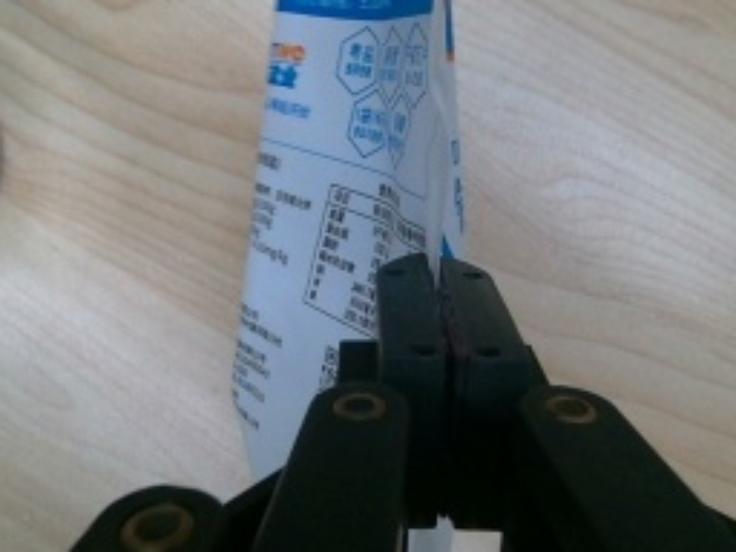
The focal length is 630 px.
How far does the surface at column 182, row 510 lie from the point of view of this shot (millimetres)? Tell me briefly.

Looks like 60 millimetres.

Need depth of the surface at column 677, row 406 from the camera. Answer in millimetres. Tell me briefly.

It's about 218 millimetres away.

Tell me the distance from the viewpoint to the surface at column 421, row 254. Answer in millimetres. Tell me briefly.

Looks like 134 millimetres.

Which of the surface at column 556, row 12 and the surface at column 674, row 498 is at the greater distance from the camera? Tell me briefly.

I'd go with the surface at column 556, row 12.

